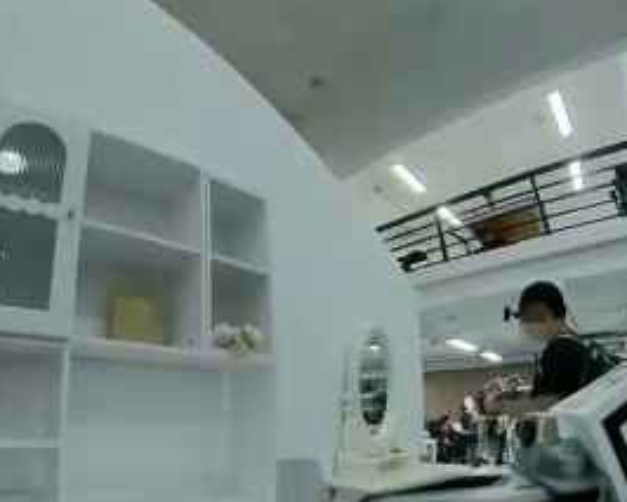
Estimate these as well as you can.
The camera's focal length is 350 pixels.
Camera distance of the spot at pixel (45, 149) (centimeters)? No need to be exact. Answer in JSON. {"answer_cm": 77}
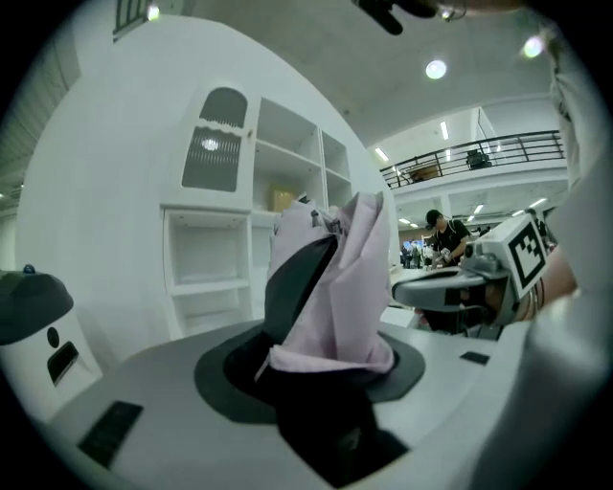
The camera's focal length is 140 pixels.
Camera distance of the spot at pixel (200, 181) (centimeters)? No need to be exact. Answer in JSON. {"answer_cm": 37}
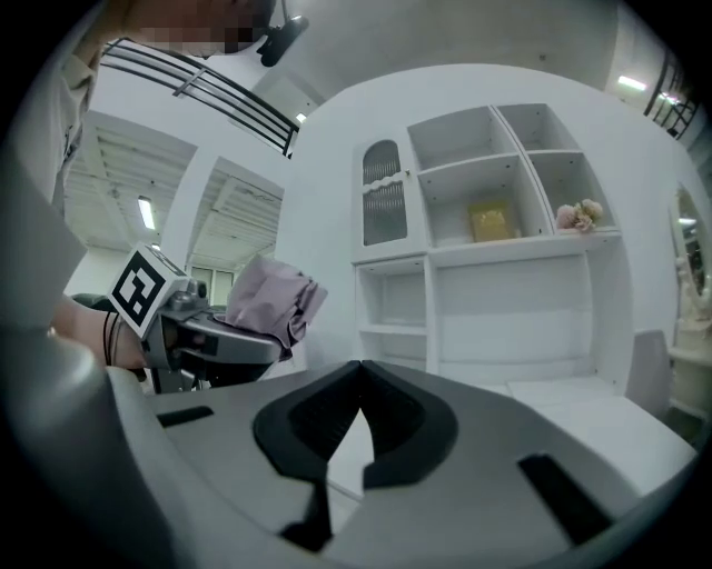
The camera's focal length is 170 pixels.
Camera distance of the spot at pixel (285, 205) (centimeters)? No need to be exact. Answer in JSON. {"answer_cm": 155}
